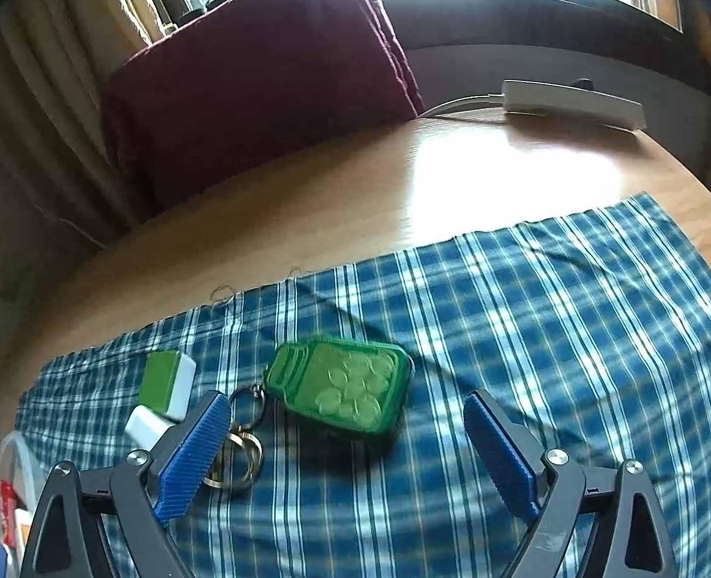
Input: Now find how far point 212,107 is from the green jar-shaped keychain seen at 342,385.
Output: Straight line: 38.0 centimetres.
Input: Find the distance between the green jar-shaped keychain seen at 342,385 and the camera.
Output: About 12.4 centimetres.
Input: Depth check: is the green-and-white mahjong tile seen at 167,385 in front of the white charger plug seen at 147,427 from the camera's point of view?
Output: No.
